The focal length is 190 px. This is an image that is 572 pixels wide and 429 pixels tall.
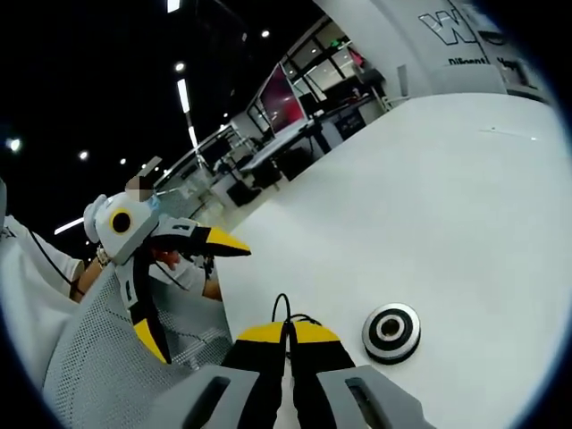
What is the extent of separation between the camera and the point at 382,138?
41.8 centimetres

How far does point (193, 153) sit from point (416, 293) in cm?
477.0

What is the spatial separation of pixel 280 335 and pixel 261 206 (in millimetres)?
442

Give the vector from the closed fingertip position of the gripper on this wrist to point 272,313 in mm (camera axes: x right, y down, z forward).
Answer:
(-22, 33, 69)

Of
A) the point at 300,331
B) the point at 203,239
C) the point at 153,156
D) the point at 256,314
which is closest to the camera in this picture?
the point at 300,331

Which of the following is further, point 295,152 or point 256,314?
point 295,152

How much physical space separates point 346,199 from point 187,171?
4.584m

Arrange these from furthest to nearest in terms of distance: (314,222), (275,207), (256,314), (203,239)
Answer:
(275,207) → (314,222) → (256,314) → (203,239)

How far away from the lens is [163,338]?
0.118m

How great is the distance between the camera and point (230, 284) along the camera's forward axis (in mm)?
292

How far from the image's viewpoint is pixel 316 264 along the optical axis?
0.726 feet

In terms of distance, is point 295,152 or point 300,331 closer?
point 300,331

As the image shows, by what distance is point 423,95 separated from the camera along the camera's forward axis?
108.8 cm

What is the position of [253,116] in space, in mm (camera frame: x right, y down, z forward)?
(-835, -2655, 3887)

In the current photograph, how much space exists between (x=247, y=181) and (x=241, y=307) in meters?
3.126

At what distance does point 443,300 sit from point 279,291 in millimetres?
178

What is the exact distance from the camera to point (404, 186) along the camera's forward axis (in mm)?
232

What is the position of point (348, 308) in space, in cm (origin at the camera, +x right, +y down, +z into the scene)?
(5.3, 7.2, 15.2)

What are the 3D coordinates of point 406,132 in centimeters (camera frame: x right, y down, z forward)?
(30.4, -24.7, 37.3)

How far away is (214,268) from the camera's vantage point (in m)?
0.622

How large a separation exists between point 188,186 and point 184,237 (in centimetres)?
435.5

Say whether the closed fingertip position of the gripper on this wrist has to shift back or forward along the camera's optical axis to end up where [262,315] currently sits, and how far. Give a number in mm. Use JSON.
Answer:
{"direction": "forward", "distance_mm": 77}

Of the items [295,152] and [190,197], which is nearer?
[295,152]

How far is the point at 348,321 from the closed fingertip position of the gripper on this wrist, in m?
0.053

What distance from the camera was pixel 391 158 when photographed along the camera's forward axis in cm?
31.3

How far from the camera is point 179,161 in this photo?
377.1cm

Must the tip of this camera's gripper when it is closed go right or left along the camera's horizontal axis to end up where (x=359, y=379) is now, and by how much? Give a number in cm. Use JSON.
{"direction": "right", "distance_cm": 2.0}
